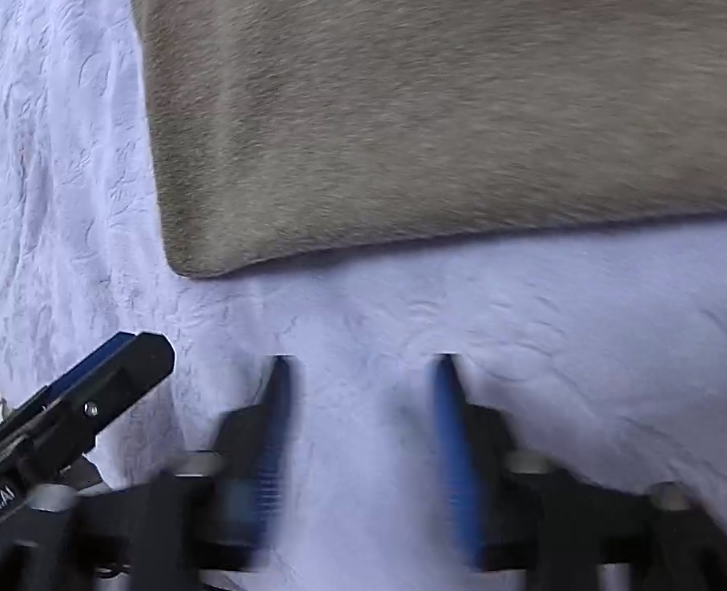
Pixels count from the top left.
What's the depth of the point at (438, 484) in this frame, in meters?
0.146 m

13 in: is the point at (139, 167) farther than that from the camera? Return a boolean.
false

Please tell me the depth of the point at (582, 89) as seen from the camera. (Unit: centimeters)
9.9 cm

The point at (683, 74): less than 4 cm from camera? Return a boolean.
false

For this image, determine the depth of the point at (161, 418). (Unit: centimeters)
24.3 cm

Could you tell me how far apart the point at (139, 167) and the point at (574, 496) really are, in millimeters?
224 mm

